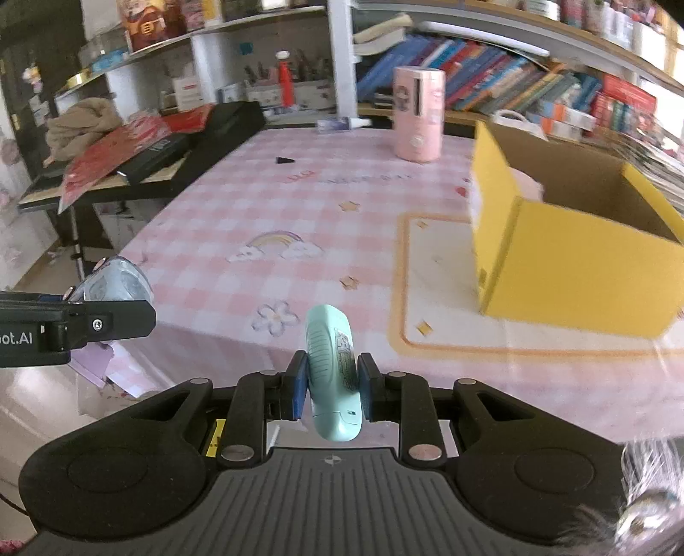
The mint green oblong case at (331,367) closer than the spot at (431,120)? Yes.
The spot at (417,298) closer than the spot at (312,217)? Yes.
The spot at (254,32) closer than the spot at (295,303)? No.
